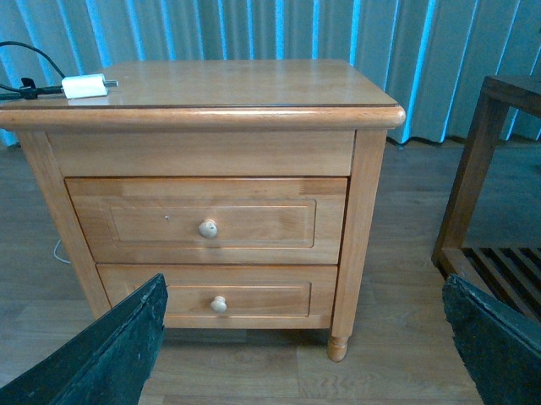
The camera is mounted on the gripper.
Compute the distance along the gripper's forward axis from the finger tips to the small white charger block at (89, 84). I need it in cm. approx. 35.3 centimetres
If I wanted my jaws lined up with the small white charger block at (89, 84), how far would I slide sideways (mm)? left 233 millimetres
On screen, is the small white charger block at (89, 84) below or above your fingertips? above
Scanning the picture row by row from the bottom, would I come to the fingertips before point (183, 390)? no
